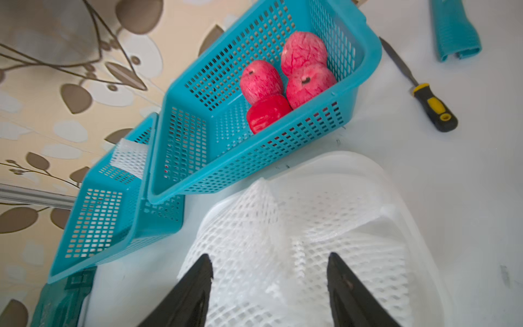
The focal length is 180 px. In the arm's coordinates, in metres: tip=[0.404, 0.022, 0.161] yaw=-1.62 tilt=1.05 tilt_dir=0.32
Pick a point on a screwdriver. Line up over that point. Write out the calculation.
Screwdriver: pixel (424, 94)
Going straight down, the gripper lands at: (336, 264)
Error right in the picture ≈ 0.129 m
Error up in the picture ≈ 0.162 m
Picture right, in the arm's axes = (cos(yaw), sin(yaw)) = (cos(-1.62), sin(-1.62)) = (-0.049, -0.999)
Picture up, in the arm's axes = (-sin(yaw), cos(yaw)) = (0.999, -0.049)
Move = error right · picture right + error up · picture up = 0.129 · (-0.049, -0.999) + 0.162 · (0.999, -0.049) = (0.156, -0.137) m
New position = tip + move = (0.404, 0.022) + (0.156, -0.137) = (0.560, -0.115) m
Distance to move = √(0.156² + (-0.137)²) = 0.208 m
Lined up already (within 0.02 m)? 0.208 ≥ 0.02, so no
